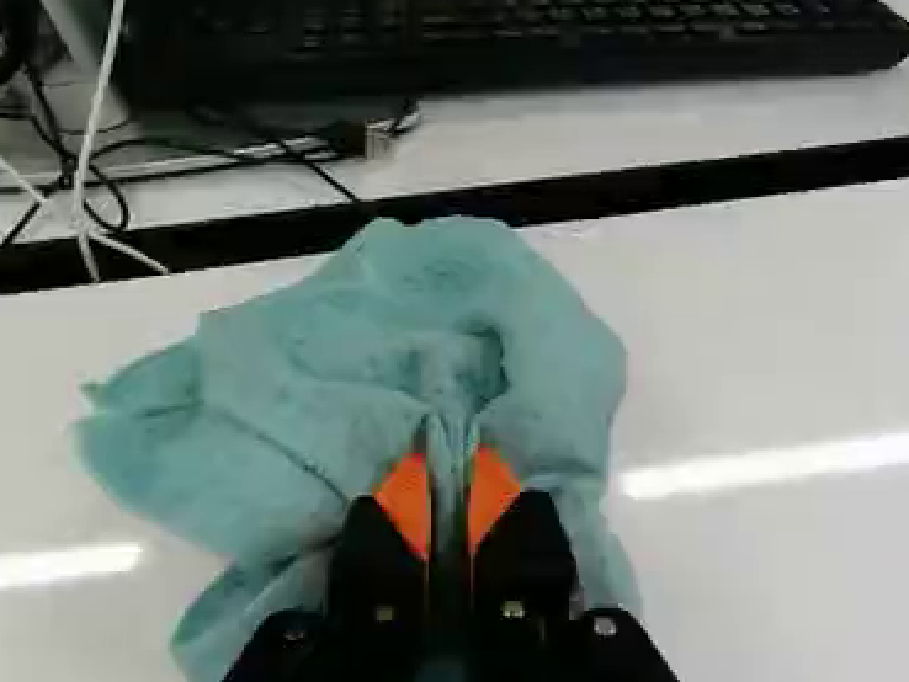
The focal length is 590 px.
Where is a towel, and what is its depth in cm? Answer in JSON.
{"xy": [439, 341], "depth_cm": 21.9}
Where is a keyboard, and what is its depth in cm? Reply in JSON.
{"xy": [237, 35], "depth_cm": 30.7}
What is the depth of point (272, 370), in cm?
21.6
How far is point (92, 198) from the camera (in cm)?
28.5
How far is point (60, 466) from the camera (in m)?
0.219
